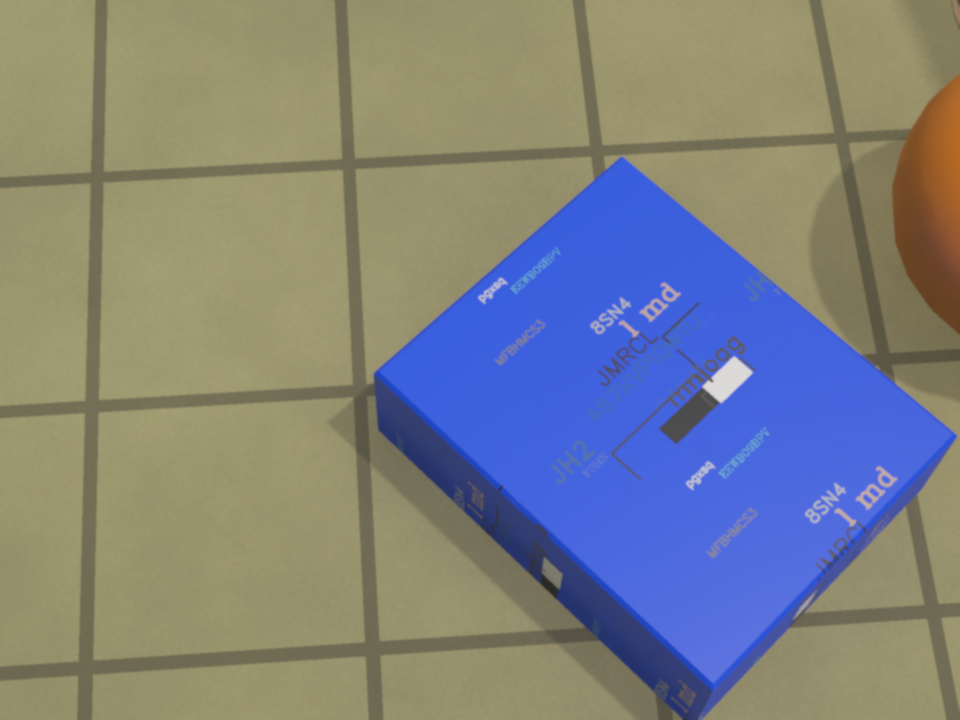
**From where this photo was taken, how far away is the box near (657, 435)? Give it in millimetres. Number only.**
324

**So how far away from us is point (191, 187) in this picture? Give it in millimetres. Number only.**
379

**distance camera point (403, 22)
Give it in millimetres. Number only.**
399

